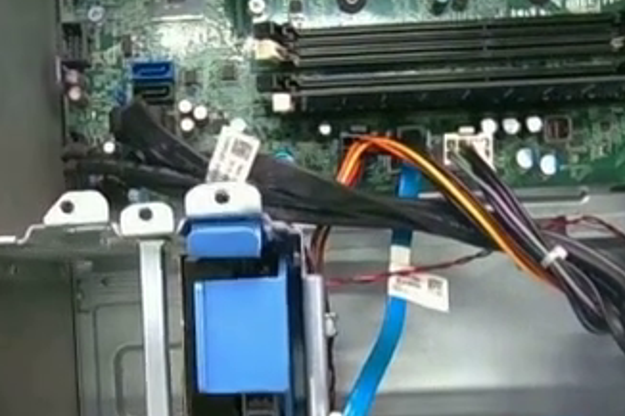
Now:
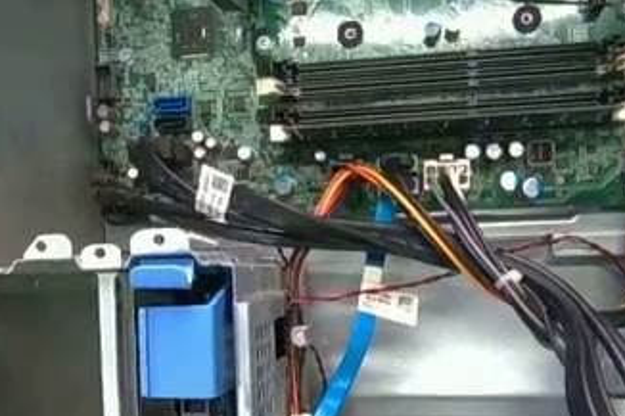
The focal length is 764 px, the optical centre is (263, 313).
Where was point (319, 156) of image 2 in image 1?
[323, 129]
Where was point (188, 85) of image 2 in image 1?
[169, 50]
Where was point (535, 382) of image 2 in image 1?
[546, 373]
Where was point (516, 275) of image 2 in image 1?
[562, 252]
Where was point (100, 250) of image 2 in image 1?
[146, 210]
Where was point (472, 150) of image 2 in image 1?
[489, 124]
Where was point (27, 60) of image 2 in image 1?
[3, 1]
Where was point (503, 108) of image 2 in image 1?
[518, 81]
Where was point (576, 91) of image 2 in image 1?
[590, 64]
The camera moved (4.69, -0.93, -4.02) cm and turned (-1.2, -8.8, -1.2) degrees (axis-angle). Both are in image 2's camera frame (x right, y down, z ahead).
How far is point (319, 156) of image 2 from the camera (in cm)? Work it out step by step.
Match in image 1: (323, 129)
Lens distortion: small
With the camera's turn undone = (323, 129) rotated by (1.2, 8.8, 1.2) degrees = (448, 110)
Disparity in x = 448 - 319 = 129 px
Pixels from centre = 448 - 263 = 185 px
Depth = (focal length × move right - pixels from centre × move ahead) / disparity = (764 × 4.69 - 185 × (-4.02)) / 129 = (3583.16 - (-743.7)) / 129 = 4326.86 / 129 = 33.5 cm
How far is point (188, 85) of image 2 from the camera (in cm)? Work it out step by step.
Match in image 1: (169, 50)
Lens distortion: small
With the camera's turn undone = (169, 50) rotated by (1.2, 8.8, 1.2) degrees = (292, 33)
Disparity in x = 292 - 188 = 104 px
Pixels from centre = 292 - 263 = 29 px
Depth = (focal length × move right - pixels from centre × move ahead) / disparity = (764 × 4.69 - 29 × (-4.02)) / 104 = (3583.16 - (-116.58)) / 104 = 3699.74 / 104 = 35.6 cm
